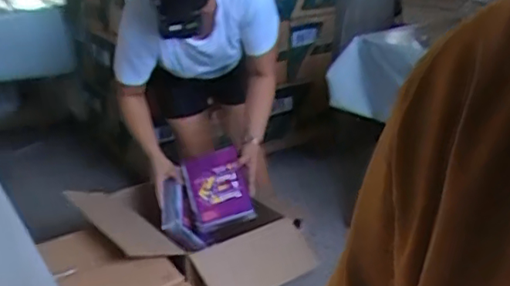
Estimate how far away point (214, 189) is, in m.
1.548
